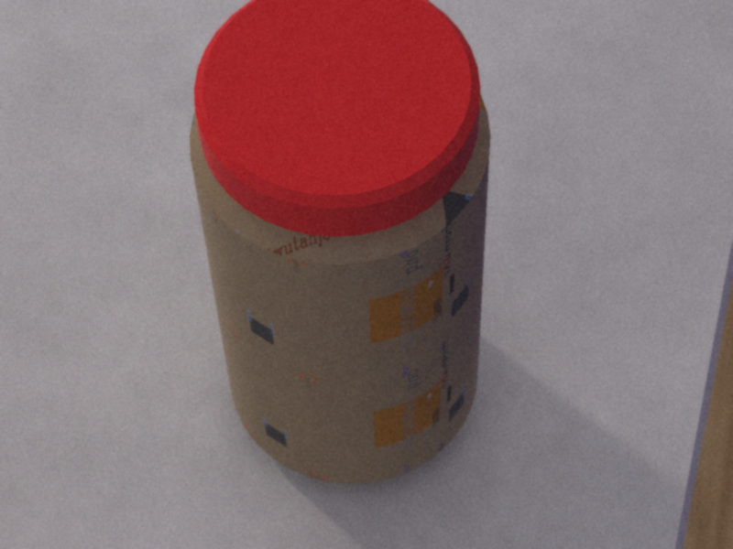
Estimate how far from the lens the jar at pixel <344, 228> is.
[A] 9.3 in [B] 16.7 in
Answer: [B]
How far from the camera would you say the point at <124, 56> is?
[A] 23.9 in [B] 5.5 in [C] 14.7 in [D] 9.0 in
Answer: [A]
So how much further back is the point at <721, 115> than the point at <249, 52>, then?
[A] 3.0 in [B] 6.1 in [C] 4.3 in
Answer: [B]
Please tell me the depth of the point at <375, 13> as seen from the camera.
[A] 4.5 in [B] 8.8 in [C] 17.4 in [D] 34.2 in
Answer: [C]
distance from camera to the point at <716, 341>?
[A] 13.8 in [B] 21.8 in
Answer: [B]
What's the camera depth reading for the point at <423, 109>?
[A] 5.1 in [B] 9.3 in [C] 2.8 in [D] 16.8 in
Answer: [D]
